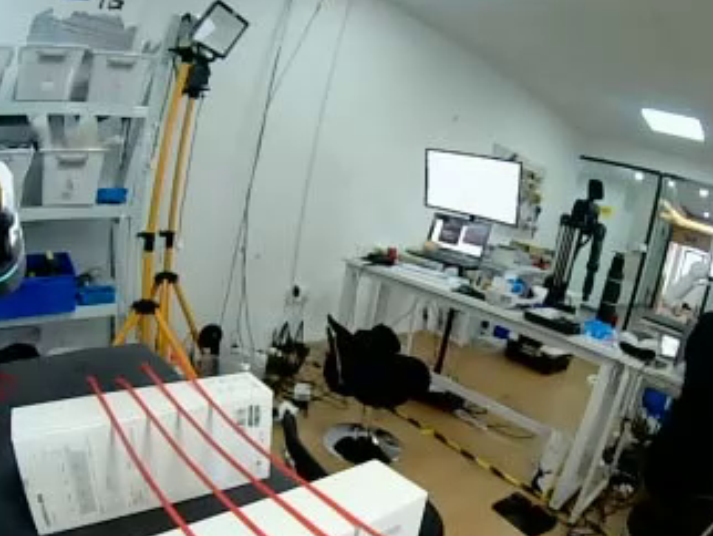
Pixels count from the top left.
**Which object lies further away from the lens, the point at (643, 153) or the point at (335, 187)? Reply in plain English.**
Probably the point at (643, 153).

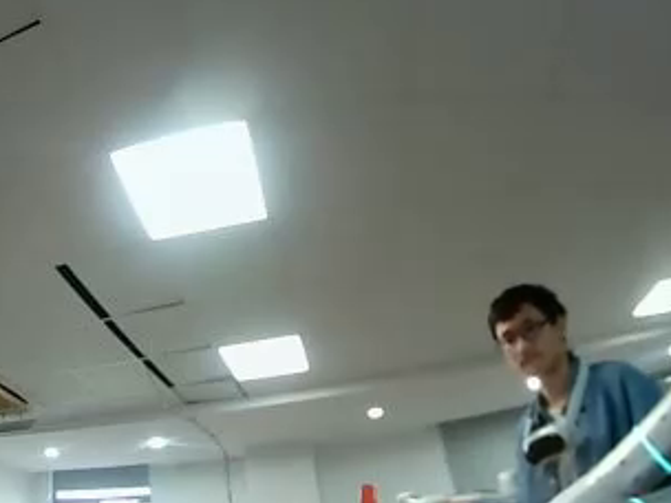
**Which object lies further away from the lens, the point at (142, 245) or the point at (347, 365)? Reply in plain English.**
Probably the point at (347, 365).

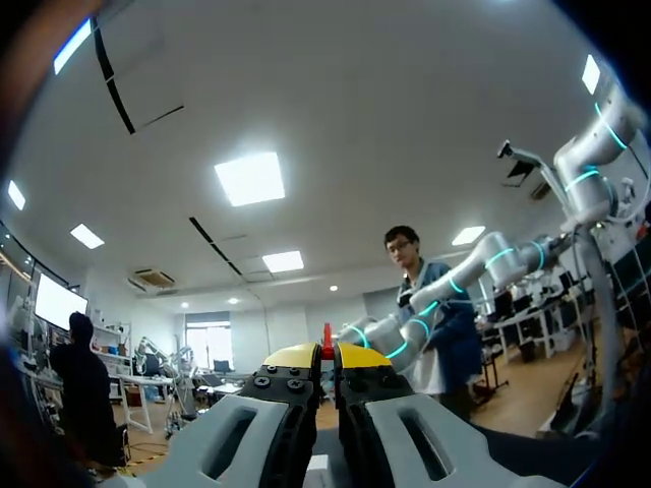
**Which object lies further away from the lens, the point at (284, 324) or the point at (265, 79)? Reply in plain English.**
Probably the point at (284, 324).

